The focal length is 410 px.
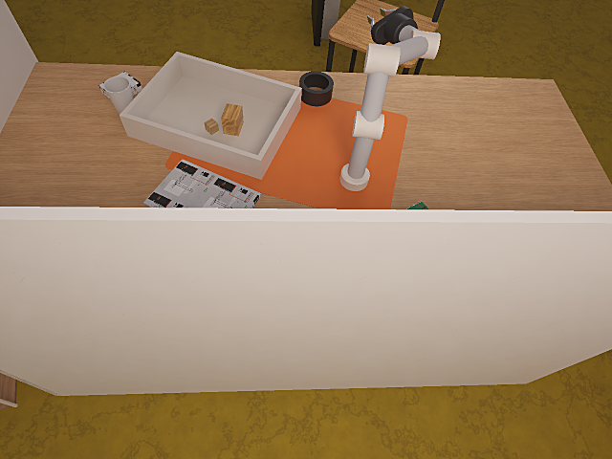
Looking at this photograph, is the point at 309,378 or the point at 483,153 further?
the point at 309,378

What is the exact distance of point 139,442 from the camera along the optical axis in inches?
53.78

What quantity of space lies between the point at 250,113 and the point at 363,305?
2.272ft

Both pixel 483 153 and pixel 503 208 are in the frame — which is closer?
pixel 503 208

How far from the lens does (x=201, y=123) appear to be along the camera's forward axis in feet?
3.81

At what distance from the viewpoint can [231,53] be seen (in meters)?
2.52

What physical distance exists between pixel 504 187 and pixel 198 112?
0.89m

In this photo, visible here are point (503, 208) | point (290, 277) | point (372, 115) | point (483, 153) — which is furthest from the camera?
point (483, 153)

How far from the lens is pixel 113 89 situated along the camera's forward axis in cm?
112.6

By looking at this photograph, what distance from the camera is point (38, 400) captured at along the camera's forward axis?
141.4 centimetres

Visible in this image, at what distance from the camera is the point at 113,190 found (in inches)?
40.27

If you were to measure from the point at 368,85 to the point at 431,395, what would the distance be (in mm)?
1178

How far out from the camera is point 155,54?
246.2cm

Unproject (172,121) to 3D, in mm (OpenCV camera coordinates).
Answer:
(-381, -307, 1159)

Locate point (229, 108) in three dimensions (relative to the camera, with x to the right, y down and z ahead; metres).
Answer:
(-0.211, -0.332, 1.115)

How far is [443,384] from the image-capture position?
4.959 ft

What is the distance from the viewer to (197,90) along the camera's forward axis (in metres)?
1.24

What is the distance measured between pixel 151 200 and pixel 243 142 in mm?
300

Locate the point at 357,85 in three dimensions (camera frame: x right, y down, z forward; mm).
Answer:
(164, -463, 1304)

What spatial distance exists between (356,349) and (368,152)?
50.8cm

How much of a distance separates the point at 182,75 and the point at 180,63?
0.04 m

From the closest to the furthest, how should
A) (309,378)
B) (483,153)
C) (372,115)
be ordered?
(372,115) < (483,153) < (309,378)
